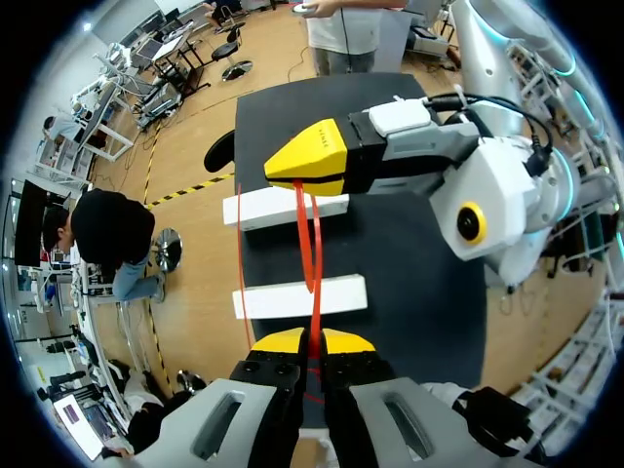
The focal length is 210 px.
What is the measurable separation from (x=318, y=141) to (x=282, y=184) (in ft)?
0.119

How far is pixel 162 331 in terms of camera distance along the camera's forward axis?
53.20 inches

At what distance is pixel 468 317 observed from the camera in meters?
0.451

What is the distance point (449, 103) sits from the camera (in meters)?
0.116

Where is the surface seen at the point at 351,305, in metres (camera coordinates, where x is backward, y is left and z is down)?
(-0.387, -0.068, 0.126)

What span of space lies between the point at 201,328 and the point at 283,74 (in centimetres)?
235.3

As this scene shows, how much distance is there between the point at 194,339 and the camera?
1.306 meters

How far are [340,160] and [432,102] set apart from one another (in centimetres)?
11.7

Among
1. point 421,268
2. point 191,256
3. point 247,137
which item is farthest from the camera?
point 191,256

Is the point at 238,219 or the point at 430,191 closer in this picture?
the point at 430,191

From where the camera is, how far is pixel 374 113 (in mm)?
91

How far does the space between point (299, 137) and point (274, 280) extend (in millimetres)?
456

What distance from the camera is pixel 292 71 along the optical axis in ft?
4.882

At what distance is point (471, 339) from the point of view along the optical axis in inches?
17.29

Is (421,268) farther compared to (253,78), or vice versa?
(253,78)

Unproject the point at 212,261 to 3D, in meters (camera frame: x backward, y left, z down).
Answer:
(-1.351, 0.753, 0.147)

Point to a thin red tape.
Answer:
(309,254)

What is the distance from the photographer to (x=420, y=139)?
0.092m
